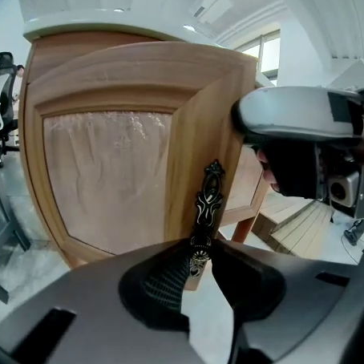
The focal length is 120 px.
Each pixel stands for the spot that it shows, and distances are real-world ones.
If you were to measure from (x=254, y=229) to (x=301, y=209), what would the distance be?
679mm

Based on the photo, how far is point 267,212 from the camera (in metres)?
0.76

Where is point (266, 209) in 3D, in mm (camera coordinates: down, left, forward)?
(226, -659, 810)

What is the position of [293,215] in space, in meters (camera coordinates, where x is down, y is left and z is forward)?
(0.306, -0.966, 0.787)

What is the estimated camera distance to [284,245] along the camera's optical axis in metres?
0.59

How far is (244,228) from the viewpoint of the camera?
432 mm

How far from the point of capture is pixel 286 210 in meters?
0.81

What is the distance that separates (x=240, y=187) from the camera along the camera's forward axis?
0.30 m

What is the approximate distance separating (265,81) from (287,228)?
3.482 ft

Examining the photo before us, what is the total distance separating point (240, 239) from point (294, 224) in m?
0.83

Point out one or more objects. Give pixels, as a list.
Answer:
- cabinet door (116, 172)
- ornate door handle (208, 202)

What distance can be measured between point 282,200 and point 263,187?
1.04m

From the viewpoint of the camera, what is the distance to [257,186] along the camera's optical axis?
328mm

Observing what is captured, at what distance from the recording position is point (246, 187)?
0.31m

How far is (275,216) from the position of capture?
725mm
